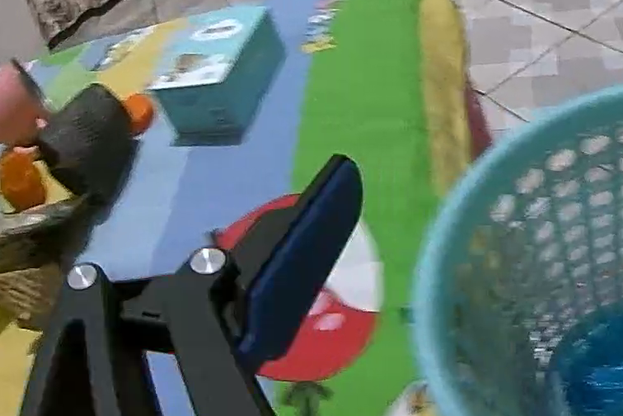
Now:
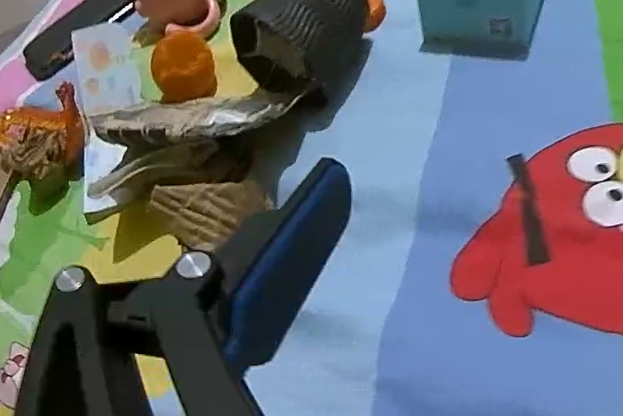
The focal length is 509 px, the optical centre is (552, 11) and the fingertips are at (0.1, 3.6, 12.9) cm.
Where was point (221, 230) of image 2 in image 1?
[31, 302]
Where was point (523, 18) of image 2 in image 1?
[236, 106]
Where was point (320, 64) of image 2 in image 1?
[92, 171]
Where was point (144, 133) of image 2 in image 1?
out of view
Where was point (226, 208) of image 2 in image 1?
[32, 286]
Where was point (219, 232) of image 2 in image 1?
[30, 304]
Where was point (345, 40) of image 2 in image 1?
[115, 146]
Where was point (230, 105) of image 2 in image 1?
[39, 210]
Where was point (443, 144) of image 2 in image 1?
[170, 227]
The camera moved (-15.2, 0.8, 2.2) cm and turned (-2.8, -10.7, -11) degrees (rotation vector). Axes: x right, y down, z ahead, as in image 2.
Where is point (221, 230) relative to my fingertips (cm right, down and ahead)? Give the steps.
Match in image 1: (31, 302)
Lens distortion: too large to triangulate
Depth ≈ 16.9 cm
Right of the camera ≈ -14.2 cm
Down from the camera ≈ 9.4 cm
Offset = (right, down, depth) − fingertips = (-14.2, 9.4, 16.9) − (0.1, 3.6, 12.9) = (-14.3, 5.8, 4.0) cm
Between the fingers? no
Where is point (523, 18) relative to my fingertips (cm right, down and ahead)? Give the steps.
Match in image 1: (236, 106)
Lens distortion: too large to triangulate
Depth ≈ 31.4 cm
Right of the camera = (x − centre x) × depth / focal length = (523 − 552) × 31.4 / 509 = -1.8 cm
Down from the camera = (y − centre y) × depth / focal length = (18 − 11) × 31.4 / 509 = 0.4 cm
Offset = (right, down, depth) − fingertips = (-1.8, 0.4, 31.4) − (0.1, 3.6, 12.9) = (-1.9, -3.2, 18.5) cm
Between the fingers? no
